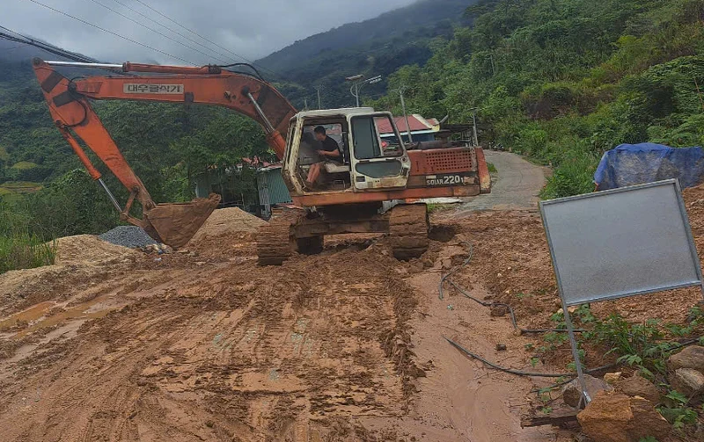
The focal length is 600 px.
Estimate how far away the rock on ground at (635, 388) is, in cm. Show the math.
Opposite edges: (615, 384), (660, 398)
Actual size ~ 26.8 cm
Size in the image = sqrt((660 - 615)**2 + (398 - 384)**2) = 47 px
Distance = focal length * actual size / size in the image = 600 * 26.8 / 47 = 342.1 cm
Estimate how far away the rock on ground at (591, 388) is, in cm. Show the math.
Opposite edges: (564, 402), (605, 381)
Actual size ~ 28.1 cm
Size in the image = sqrt((605 - 564)**2 + (402 - 381)**2) = 46 px
Distance = focal length * actual size / size in the image = 600 * 28.1 / 46 = 366.5 cm
